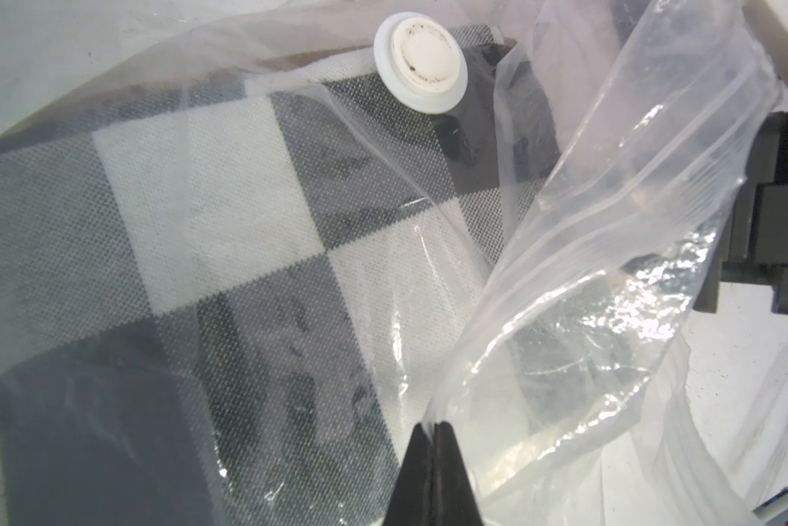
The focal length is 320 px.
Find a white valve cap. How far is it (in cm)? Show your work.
Position in the image: (419, 57)
Endpoints: (386, 86), (454, 39)
Size in the image = √((454 − 386)² + (86 − 39)²) = 83 px
Physical size ≈ 4.7 cm
Depth = focal length × physical size / size in the image = 320 × 4.7 / 83 = 18.1 cm
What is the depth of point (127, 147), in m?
0.139
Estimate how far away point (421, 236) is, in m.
0.170
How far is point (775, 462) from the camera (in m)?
0.302
